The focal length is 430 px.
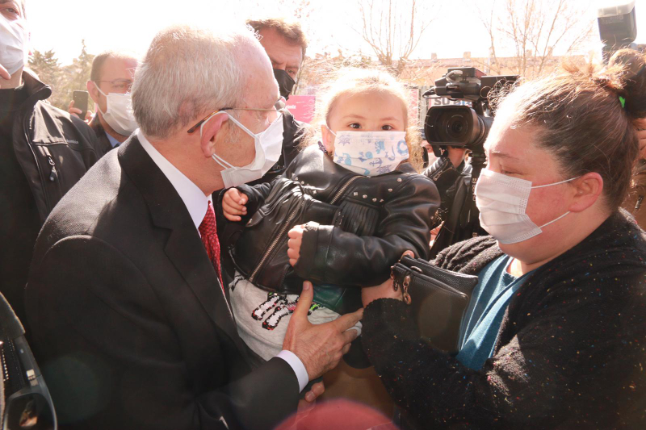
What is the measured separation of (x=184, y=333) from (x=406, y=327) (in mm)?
802

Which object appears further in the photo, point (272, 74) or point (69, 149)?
point (69, 149)

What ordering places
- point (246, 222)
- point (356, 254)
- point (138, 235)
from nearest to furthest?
point (138, 235)
point (356, 254)
point (246, 222)

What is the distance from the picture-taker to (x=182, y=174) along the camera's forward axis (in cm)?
173

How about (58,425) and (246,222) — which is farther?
(246,222)

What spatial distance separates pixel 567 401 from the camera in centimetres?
124

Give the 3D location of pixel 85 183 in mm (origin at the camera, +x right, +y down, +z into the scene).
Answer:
(-904, -120, 1626)

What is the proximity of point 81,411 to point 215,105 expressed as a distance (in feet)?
3.77

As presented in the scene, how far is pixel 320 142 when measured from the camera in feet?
8.29

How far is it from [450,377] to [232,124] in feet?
4.09

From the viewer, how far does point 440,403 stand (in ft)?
4.51

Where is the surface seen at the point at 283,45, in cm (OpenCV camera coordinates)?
(-32, -140, 352)

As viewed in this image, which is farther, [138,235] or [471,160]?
[471,160]

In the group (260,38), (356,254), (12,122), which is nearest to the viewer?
(356,254)

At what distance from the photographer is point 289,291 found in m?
2.00

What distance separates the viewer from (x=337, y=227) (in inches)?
76.2

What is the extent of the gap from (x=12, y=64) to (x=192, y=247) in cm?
221

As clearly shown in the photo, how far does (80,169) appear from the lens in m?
3.08

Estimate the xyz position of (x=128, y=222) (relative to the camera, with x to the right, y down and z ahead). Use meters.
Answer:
(-0.66, 0.02, 1.46)

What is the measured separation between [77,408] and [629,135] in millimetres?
2070

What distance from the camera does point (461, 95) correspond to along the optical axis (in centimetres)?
305

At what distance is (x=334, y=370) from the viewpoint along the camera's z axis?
2.21 metres

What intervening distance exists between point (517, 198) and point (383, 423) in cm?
120
